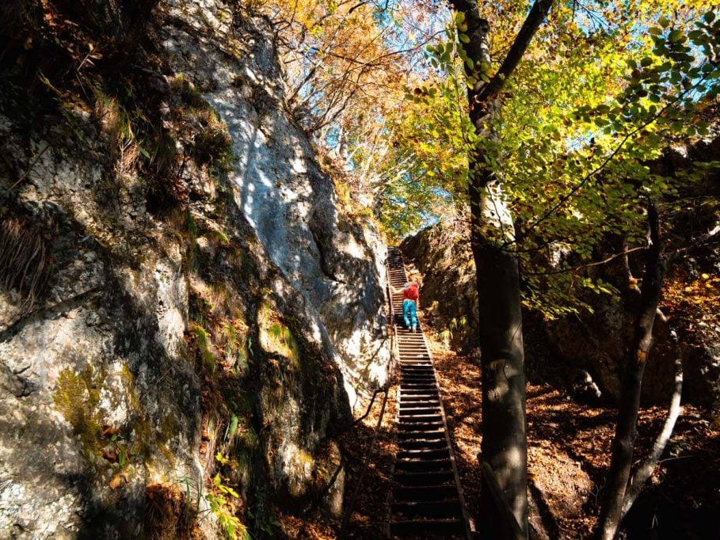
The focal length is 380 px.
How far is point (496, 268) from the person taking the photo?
4447 mm

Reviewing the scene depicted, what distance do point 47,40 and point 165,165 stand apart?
5.96 feet

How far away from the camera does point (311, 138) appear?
1532 cm

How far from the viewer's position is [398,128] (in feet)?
57.0

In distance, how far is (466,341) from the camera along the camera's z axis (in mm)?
16509

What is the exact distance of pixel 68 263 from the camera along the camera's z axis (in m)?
3.22

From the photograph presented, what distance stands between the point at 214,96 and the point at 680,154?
13.5m

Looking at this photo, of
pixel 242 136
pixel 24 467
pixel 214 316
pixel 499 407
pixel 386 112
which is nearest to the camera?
pixel 24 467

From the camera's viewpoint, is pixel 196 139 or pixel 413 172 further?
pixel 413 172

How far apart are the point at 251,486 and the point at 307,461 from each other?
5.07 ft

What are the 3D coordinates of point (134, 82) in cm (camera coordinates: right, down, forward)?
(-300, -249, 510)

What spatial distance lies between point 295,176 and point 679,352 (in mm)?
10148

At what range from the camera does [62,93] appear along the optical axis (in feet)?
12.6

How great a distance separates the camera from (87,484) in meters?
2.78

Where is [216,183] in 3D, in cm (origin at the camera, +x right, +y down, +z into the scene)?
(-280, -169, 749)

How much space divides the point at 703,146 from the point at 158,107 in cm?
1417

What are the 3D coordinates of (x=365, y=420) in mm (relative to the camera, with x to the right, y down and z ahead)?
(140, 3750, 9577)

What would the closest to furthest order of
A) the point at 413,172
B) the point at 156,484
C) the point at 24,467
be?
the point at 24,467, the point at 156,484, the point at 413,172

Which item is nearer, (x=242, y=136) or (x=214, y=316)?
(x=214, y=316)

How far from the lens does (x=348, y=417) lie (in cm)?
834

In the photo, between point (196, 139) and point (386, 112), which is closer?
point (196, 139)

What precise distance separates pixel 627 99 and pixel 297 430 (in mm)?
6069

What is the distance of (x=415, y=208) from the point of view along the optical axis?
1055 inches
